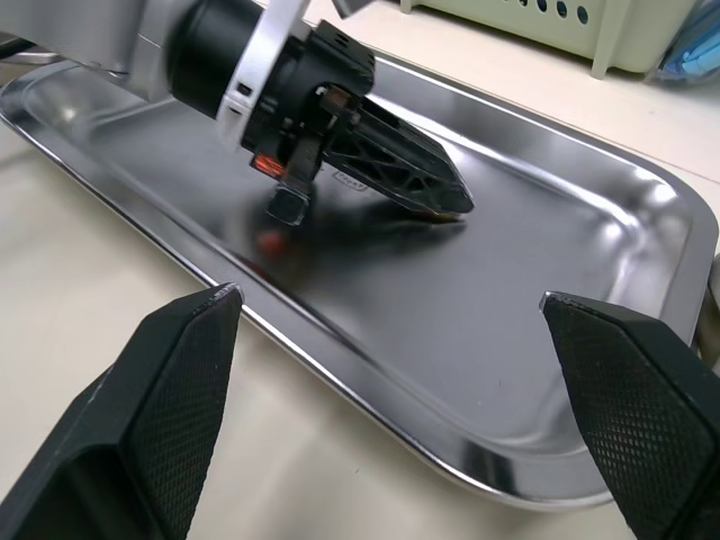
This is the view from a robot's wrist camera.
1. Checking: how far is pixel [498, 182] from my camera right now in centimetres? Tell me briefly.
Maybe 23.7 cm.
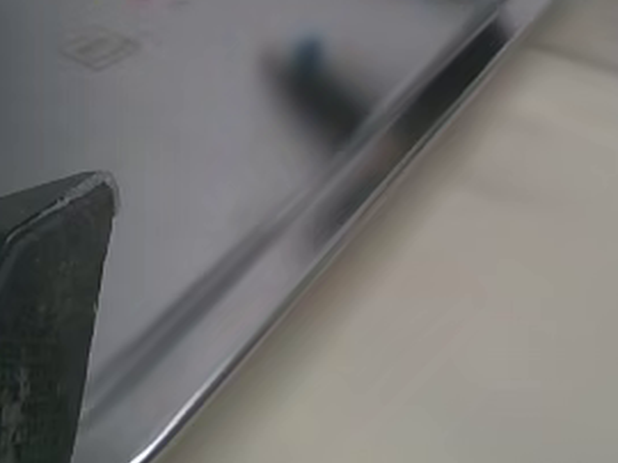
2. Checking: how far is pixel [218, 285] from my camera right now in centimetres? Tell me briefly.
Maybe 19.3 cm.
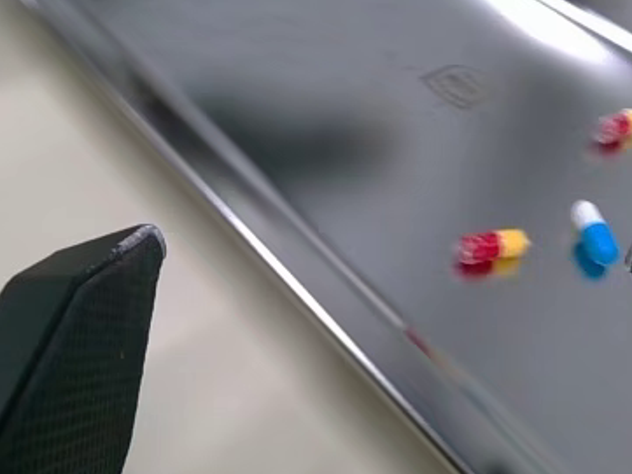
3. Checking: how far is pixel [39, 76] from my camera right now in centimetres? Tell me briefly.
Maybe 21.7 cm.
